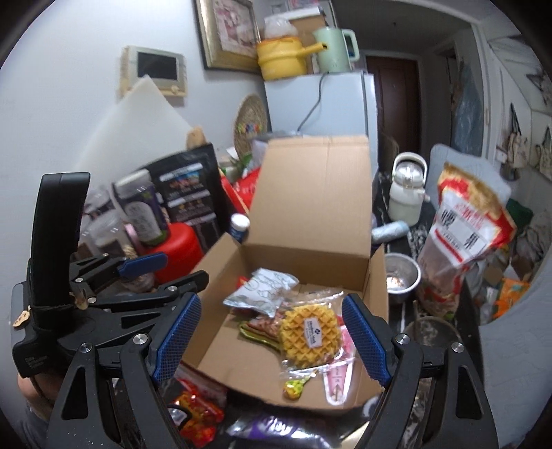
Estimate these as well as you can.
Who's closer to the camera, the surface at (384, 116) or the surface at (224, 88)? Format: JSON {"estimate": "surface at (224, 88)"}
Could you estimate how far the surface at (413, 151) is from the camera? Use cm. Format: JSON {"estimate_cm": 286.5}
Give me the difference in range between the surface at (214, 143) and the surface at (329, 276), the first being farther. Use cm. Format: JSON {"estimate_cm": 34.1}
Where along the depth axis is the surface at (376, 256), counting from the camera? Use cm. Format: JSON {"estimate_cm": 29.4}
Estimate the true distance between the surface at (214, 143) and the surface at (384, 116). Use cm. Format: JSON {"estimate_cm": 337.8}
